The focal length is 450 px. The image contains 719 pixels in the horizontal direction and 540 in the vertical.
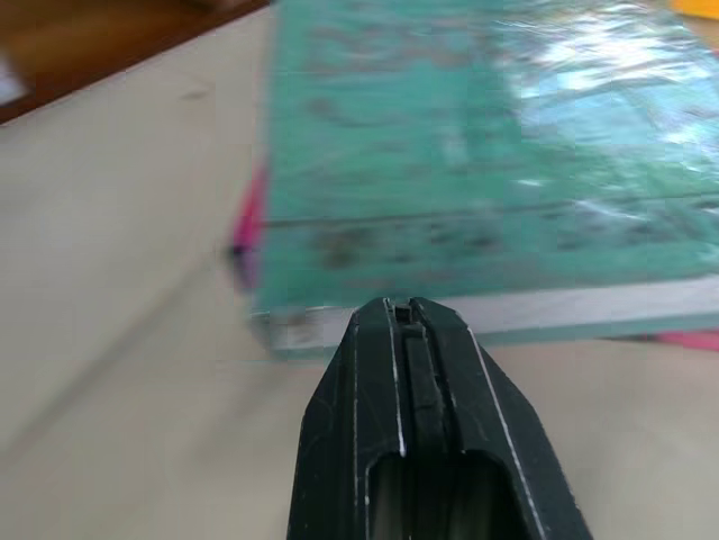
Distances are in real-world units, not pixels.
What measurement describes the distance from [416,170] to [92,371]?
0.138 metres

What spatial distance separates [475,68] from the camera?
0.519 feet

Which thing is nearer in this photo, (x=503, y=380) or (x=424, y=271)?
(x=503, y=380)

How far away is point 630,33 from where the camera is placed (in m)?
0.167

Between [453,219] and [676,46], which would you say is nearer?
[453,219]

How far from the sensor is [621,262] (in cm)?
11.2

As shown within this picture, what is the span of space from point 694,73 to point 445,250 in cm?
12.4

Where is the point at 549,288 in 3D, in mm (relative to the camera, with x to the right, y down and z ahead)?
(49, 4, 111)

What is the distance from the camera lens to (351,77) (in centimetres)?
16.1

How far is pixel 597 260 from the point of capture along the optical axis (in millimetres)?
112

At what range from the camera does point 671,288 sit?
0.109 metres

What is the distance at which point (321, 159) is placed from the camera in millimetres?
135

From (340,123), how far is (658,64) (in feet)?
0.385

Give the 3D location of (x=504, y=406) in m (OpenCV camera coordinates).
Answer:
(0.021, 0.019, 0.063)

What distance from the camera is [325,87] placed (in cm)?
15.9

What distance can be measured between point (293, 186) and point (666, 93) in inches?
5.10

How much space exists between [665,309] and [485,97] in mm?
84

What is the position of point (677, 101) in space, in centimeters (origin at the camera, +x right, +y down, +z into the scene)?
(10.7, -5.6, 14.5)

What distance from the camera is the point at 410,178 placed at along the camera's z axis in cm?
12.8

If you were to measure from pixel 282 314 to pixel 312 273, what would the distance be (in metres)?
0.013

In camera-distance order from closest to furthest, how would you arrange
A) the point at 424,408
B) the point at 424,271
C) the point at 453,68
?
the point at 424,408 < the point at 424,271 < the point at 453,68

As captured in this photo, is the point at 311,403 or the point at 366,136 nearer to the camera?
the point at 311,403

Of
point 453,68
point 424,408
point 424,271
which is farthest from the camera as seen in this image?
point 453,68
